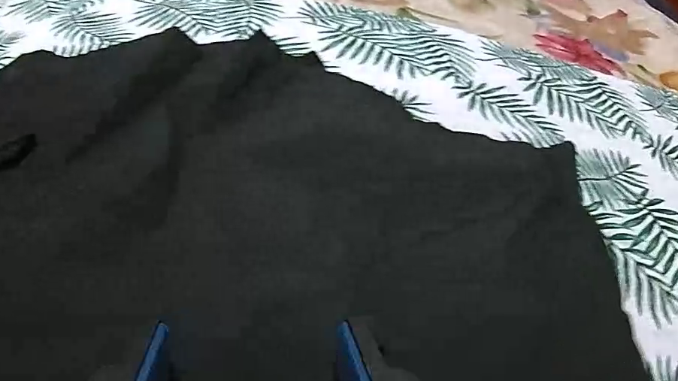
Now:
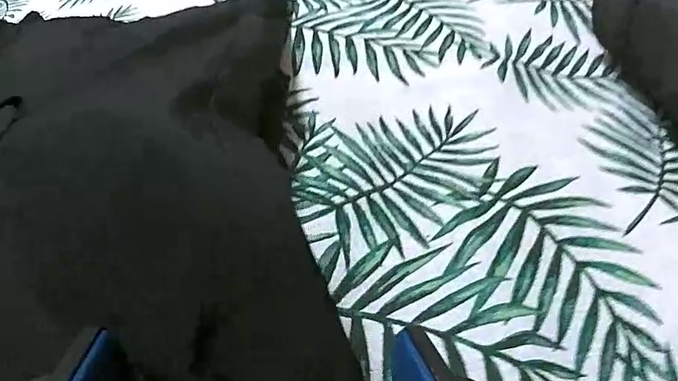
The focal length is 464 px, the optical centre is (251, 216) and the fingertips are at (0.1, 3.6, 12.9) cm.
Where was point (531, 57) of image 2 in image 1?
out of view
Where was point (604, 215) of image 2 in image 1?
out of view
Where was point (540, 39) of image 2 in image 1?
out of view
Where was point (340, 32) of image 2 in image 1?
[617, 244]
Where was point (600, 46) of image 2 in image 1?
out of view
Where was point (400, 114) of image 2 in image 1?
[650, 356]
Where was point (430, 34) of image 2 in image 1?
[674, 274]
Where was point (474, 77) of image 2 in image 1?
out of view
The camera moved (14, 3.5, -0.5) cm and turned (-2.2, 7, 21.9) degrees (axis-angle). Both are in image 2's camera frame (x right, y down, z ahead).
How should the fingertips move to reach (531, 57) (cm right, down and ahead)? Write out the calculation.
In image 1: out of view, so can't triangulate
Estimated depth ≈ 21.0 cm
Right of the camera ≈ 15.5 cm
Down from the camera ≈ -8.8 cm
Offset = (right, down, depth) - fingertips = (15.5, -8.8, 21.0) - (0.1, 3.6, 12.9) = (15.4, -12.4, 8.1) cm
Would closing now pinch that exact spot? no
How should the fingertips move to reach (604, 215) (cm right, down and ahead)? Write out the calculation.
In image 1: out of view, so can't triangulate
Estimated depth ≈ 14.4 cm
Right of the camera ≈ 14.0 cm
Down from the camera ≈ 0.0 cm
Offset = (right, down, depth) - fingertips = (14.0, 0.0, 14.4) - (0.1, 3.6, 12.9) = (13.9, -3.6, 1.5) cm
Would closing now pinch that exact spot? no
